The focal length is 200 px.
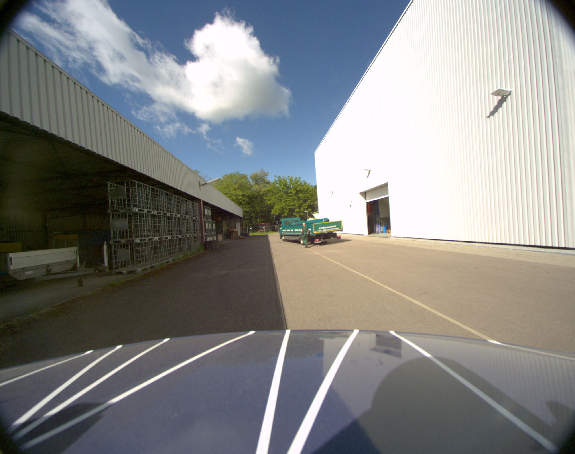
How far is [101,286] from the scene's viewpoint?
6448mm

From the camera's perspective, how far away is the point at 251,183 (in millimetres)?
61773

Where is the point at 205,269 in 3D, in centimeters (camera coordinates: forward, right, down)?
(863, -355, 174)

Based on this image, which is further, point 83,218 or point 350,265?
point 83,218

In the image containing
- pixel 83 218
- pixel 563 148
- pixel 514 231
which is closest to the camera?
pixel 563 148

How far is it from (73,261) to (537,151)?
15322 millimetres

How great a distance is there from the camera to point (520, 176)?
752 centimetres

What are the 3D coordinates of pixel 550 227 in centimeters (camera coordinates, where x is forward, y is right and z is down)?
(682, 884, -7)

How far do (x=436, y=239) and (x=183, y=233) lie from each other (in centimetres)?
1593

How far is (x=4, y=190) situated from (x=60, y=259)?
9.49m

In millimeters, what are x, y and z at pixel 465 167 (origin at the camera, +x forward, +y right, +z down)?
(9527, 8344, -2937)

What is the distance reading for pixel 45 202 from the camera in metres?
15.1

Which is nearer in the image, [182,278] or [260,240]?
[182,278]

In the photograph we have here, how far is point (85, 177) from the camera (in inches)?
434

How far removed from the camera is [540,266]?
5694 mm

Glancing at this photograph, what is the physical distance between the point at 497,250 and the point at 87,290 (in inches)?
574

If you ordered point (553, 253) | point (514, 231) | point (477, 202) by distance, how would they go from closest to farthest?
point (553, 253) → point (514, 231) → point (477, 202)

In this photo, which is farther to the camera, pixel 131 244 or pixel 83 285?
pixel 131 244

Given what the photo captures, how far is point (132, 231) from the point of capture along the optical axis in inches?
332

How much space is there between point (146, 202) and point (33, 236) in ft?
56.8

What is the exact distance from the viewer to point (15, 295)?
592 centimetres

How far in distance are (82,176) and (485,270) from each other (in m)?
18.1

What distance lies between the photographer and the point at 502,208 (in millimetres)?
8177
